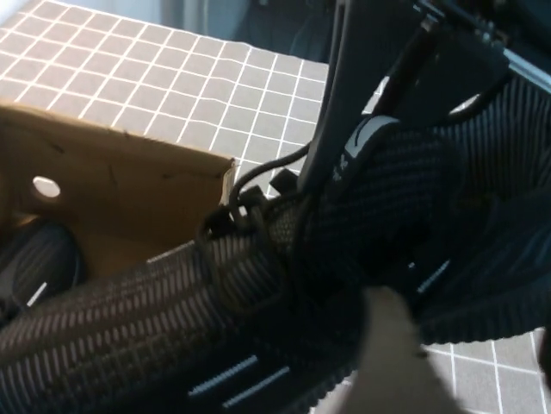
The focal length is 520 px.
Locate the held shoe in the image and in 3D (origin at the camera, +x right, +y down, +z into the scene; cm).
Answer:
(171,319), at (-3.1, 3.1, 15.9)

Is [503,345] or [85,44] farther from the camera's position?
[85,44]

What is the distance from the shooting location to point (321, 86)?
2.334 feet

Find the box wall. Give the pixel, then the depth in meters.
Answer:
(129, 190), 0.446 meters

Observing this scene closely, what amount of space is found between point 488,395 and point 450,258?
0.318 m

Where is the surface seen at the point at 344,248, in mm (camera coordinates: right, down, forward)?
(24, 10, 174)

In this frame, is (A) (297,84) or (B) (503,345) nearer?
(B) (503,345)

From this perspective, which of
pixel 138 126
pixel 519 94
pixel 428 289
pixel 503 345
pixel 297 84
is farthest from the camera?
pixel 297 84

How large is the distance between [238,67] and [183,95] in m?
0.101

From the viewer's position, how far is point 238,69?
0.716m

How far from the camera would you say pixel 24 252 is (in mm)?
406

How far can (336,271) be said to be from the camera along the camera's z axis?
0.173m

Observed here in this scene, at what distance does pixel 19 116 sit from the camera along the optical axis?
40.5cm

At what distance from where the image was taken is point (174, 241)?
0.484m

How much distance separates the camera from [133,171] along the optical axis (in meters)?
0.425

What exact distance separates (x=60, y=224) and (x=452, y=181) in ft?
1.161

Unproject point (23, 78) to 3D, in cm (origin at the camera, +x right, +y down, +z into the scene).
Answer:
(-30.4, -17.1, 64.3)

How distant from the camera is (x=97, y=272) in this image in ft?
1.505

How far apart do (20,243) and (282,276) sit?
318 mm
